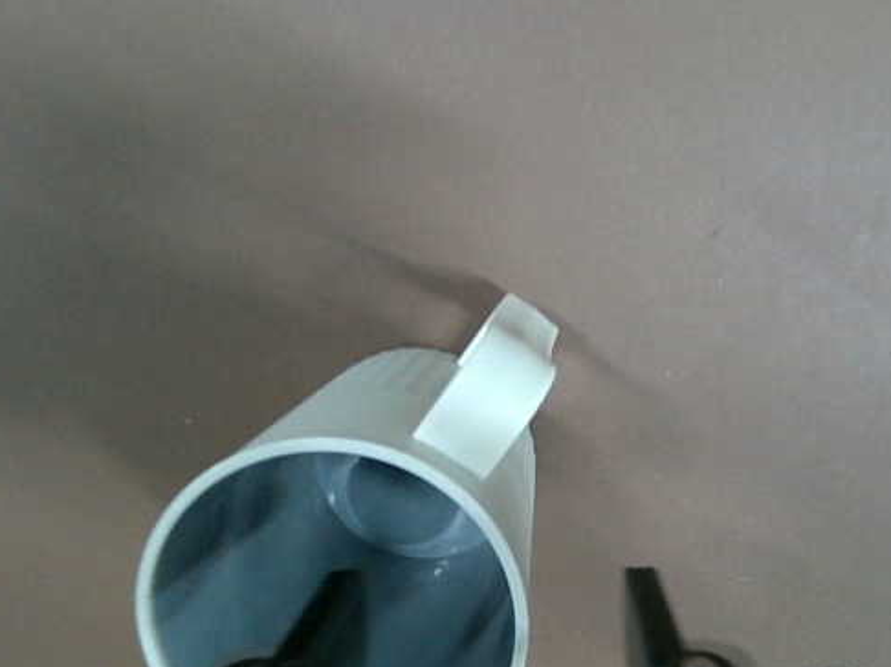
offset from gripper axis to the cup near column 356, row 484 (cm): left 4.7, then up 0.8
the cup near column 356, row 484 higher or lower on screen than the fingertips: higher
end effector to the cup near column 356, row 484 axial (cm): 5.9
